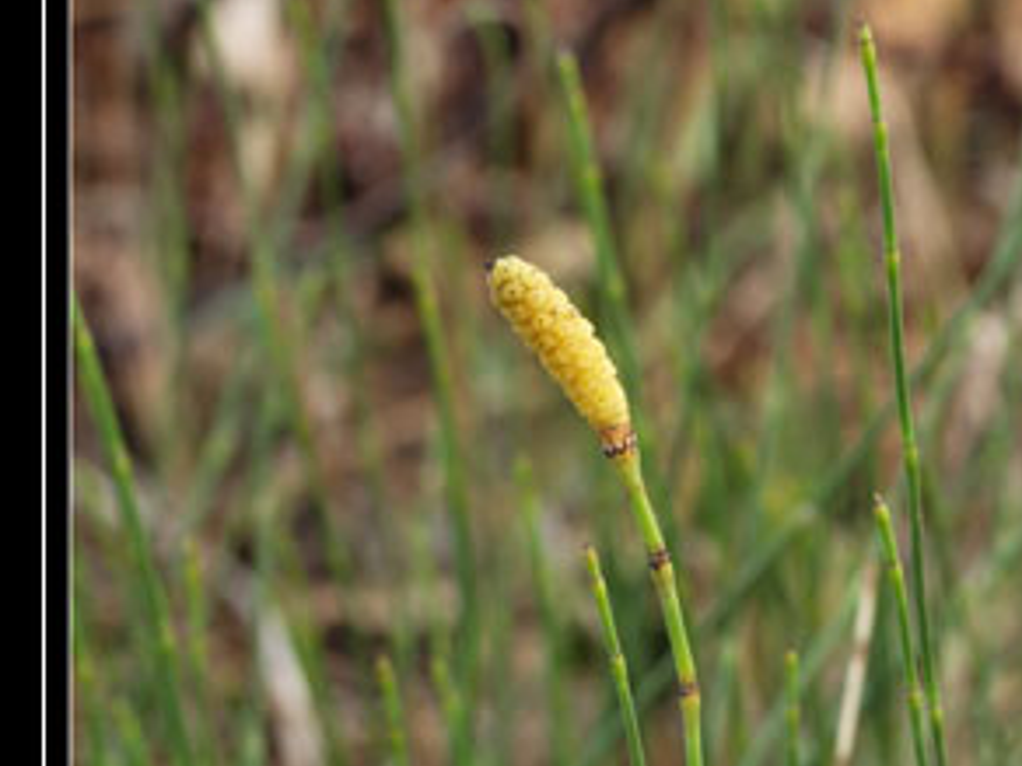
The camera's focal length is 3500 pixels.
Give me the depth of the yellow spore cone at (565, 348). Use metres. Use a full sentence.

From the lens, the yellow spore cone at (565, 348) is about 0.317 metres away.

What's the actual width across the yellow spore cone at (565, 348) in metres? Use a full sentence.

In reality, the yellow spore cone at (565, 348) is 0.006 metres wide.

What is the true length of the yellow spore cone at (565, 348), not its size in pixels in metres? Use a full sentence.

The true length of the yellow spore cone at (565, 348), not its pixel size, is 0.021 metres.

